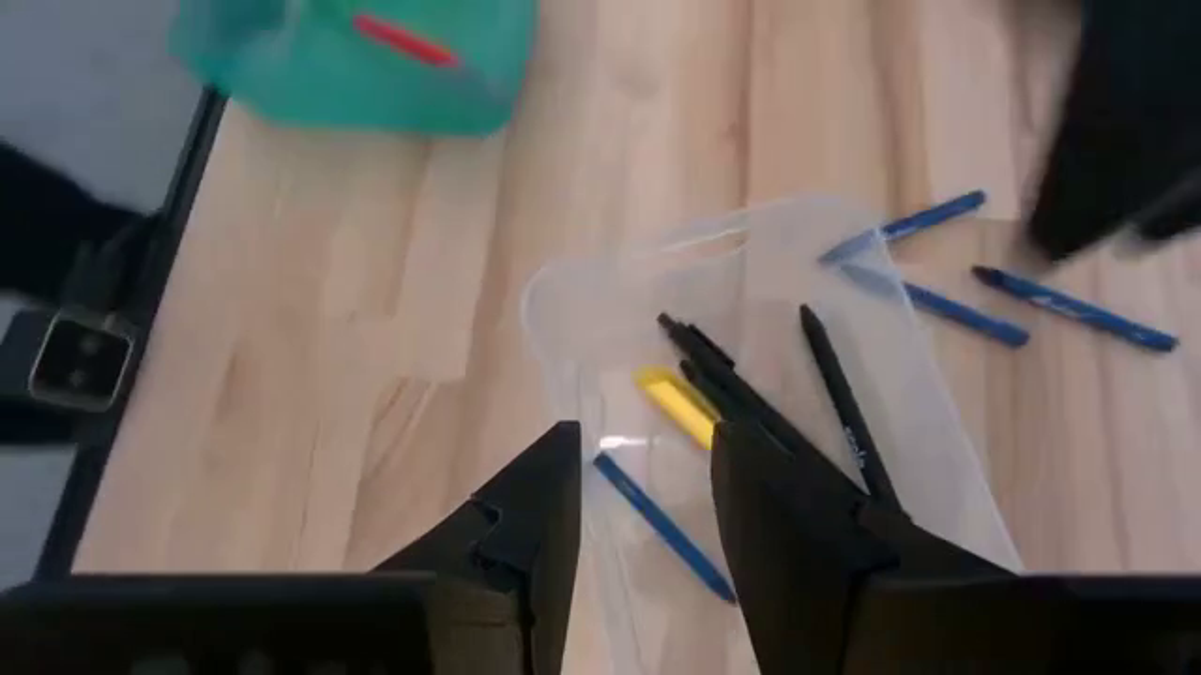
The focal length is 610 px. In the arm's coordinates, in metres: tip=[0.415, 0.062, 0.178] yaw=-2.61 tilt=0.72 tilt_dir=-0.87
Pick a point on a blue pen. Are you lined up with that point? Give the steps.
Blue pen: pixel (655, 525)
Where the gripper would land if lowered vertically: (677, 515)
Gap right in the image ≈ -0.010 m
Gap up in the image ≈ -0.005 m
Image right, in the arm's axes = (cos(yaw), sin(yaw)) = (cos(-2.61), sin(-2.61)) = (-0.862, -0.507)
Image up, in the arm's axes = (-sin(yaw), cos(yaw)) = (0.507, -0.862)
Move = gap right * image right + gap up * image up = -0.010 * (-0.862, -0.507) + (-0.005) * (0.507, -0.862) = (0.006, 0.009) m
Target = tip + move = (0.415, 0.062) + (0.006, 0.009) = (0.421, 0.071) m
Distance to move = sqrt(0.006^2 + 0.009^2) = 0.011 m
Lined up (within 0.02 m)? 0.011 < 0.02, so yes
